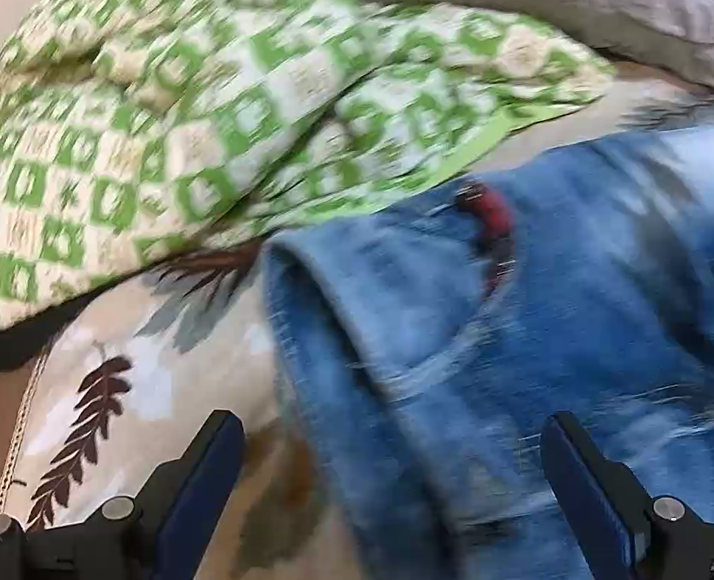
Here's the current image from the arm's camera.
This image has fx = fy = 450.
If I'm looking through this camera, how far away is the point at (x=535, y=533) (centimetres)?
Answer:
15.1 centimeters
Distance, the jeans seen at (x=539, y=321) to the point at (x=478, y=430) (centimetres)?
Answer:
6.3 centimeters
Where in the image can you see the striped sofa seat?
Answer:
not in the image
